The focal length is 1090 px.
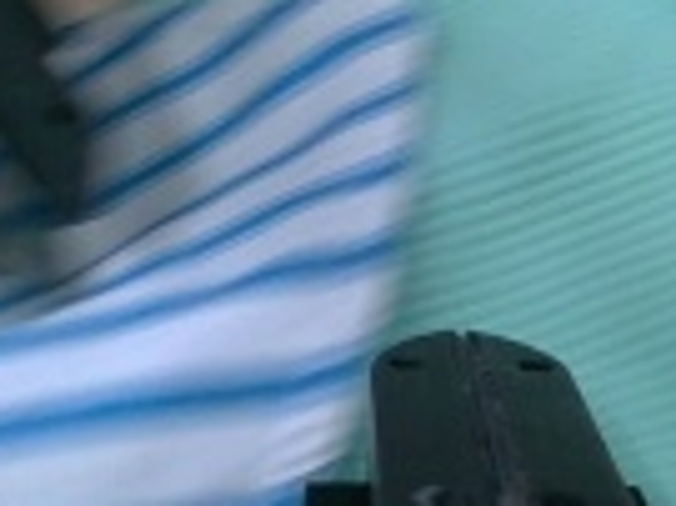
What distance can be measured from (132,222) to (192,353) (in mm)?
30

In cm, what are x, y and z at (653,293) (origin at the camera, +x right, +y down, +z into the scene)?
(4.8, 0.6, 16.4)

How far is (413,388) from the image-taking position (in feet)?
0.300

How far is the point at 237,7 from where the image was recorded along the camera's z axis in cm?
20.0

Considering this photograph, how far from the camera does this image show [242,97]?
188 mm

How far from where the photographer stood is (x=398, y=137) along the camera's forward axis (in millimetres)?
176

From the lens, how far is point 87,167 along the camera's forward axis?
0.459 feet

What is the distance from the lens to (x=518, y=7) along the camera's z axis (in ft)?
0.657

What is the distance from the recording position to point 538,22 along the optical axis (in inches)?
7.78

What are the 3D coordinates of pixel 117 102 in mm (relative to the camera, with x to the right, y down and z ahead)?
(-38, -26, 192)

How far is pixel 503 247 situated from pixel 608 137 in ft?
0.090

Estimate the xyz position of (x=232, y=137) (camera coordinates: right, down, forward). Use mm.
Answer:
(-17, -19, 183)

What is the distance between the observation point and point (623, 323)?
16.2cm

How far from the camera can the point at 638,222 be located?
0.171m
